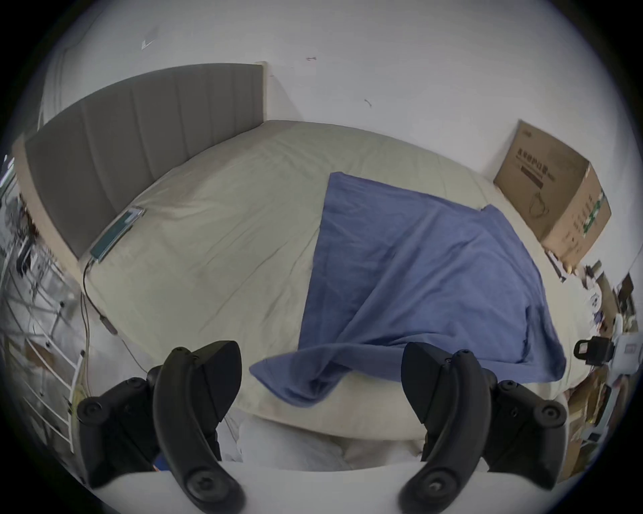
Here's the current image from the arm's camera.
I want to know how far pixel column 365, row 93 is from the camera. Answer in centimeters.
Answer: Pixel column 365, row 93 sits about 75 centimeters away.
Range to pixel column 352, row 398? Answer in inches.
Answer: It's about 6 inches away.
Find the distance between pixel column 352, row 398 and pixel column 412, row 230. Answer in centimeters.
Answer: Looks like 30 centimeters.
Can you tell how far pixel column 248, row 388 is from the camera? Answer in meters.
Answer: That's 0.15 meters.
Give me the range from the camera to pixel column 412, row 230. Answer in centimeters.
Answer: It's 34 centimeters away.
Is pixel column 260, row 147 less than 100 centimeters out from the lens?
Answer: yes
